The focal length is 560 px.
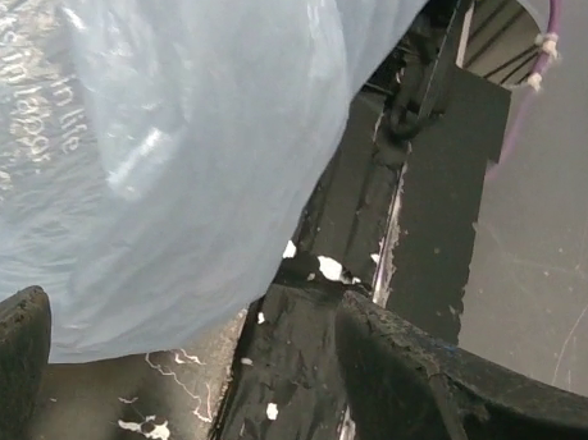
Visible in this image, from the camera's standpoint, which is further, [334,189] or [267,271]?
[334,189]

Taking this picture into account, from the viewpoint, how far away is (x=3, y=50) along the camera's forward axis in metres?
0.24

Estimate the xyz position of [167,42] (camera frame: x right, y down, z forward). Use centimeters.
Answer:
(-3.1, -4.3, 13.1)

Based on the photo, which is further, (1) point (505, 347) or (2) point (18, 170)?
(1) point (505, 347)

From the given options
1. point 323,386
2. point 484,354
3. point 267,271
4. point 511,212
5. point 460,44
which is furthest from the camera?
point 460,44

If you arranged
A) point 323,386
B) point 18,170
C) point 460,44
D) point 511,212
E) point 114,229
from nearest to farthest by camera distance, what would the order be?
point 114,229, point 18,170, point 323,386, point 511,212, point 460,44

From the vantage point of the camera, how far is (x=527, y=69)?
441 millimetres

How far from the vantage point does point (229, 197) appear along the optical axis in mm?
156

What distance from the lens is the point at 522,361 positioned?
0.35 meters

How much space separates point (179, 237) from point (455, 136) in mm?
288

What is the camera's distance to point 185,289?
168mm

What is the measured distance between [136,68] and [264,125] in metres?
0.04

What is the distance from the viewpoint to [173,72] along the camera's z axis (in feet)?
0.43

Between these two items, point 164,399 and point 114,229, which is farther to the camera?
point 164,399

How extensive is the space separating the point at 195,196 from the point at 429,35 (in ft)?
1.01

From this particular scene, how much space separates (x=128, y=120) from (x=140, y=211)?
0.075 ft

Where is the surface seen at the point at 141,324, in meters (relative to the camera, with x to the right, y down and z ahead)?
(-0.048, 0.033, 0.168)

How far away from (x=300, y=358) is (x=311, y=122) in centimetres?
17.6

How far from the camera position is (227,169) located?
0.15 m

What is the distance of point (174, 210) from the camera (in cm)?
14.4

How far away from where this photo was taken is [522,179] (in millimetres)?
403

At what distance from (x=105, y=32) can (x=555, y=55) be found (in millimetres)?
407

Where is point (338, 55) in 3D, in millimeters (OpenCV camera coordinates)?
(12, -49, 170)
